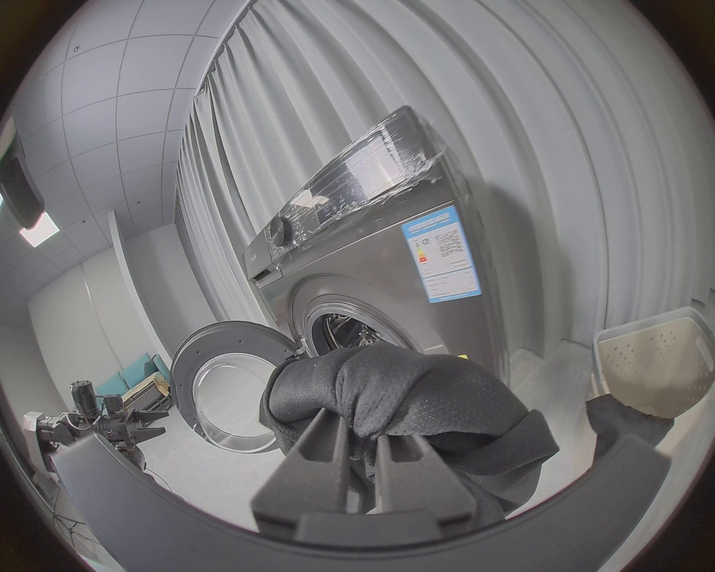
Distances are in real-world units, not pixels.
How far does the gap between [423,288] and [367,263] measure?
8.8cm

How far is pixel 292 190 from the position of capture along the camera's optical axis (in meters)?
0.955

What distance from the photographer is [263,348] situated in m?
0.486

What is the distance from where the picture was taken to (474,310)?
22.0 centimetres

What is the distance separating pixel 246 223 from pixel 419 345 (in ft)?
4.720

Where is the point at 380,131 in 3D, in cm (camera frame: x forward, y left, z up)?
(19.1, -2.6, 18.1)

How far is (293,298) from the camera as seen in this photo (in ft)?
1.548

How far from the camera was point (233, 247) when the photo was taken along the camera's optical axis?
4.264ft

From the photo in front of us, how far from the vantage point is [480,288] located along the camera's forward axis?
0.675 ft

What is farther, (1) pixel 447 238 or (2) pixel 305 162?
(2) pixel 305 162

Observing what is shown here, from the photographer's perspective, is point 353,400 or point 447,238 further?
point 447,238

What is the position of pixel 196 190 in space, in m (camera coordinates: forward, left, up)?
(1.382, 1.530, 0.898)

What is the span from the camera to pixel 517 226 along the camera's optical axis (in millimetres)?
521

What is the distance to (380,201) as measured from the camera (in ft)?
0.728

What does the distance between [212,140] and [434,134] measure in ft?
6.139

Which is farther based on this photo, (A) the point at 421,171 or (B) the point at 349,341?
(B) the point at 349,341

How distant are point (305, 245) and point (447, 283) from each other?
24.1 cm
